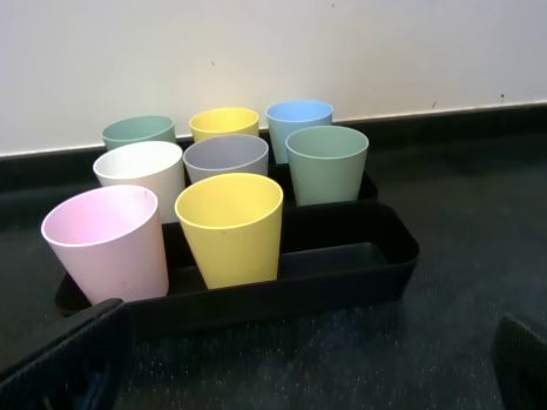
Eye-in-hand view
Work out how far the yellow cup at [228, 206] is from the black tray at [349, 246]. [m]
About 0.12 m.
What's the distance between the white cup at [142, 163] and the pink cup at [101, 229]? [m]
About 0.09 m.
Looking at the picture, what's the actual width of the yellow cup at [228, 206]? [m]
About 0.06 m.
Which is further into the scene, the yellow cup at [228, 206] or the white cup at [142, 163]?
The white cup.
